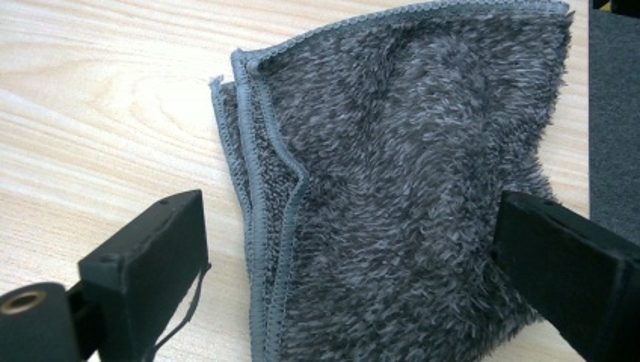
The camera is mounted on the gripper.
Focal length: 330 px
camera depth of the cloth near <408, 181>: 0.121m.
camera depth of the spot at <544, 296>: 0.072m.
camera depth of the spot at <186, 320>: 0.133m.
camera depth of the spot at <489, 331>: 0.089m.
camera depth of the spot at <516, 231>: 0.079m.
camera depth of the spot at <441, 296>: 0.102m.
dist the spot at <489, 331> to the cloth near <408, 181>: 0.053m.
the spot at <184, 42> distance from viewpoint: 0.182m.
